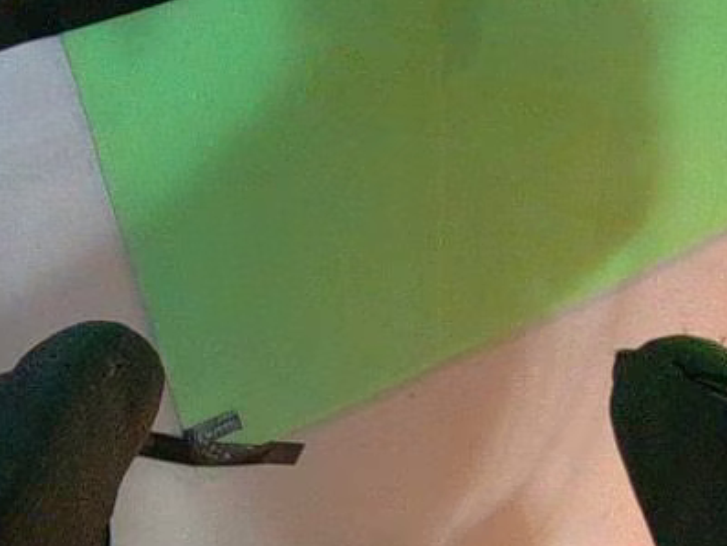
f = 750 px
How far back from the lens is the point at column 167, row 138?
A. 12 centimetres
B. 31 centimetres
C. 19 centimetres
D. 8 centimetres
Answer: B
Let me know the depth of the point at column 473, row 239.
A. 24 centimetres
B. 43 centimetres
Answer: B
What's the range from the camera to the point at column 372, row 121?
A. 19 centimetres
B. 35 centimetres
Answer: B
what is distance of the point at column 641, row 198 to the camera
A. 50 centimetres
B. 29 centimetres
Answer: A
